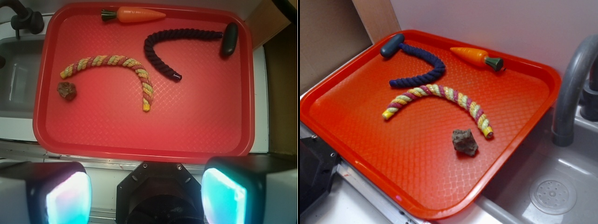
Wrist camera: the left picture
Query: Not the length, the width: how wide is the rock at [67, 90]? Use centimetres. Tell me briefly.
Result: The real width of the rock at [67, 90] is roughly 3.7 cm.
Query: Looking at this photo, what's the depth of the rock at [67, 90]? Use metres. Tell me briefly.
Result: The distance from the camera to the rock at [67, 90] is 0.271 m.
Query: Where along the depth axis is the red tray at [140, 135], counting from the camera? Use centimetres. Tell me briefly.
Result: In this image, the depth of the red tray at [140, 135] is roughly 28.7 cm.
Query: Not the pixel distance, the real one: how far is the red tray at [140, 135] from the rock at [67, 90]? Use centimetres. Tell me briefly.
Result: The estimated distance from the rock at [67, 90] to the red tray at [140, 135] is 15.5 cm.
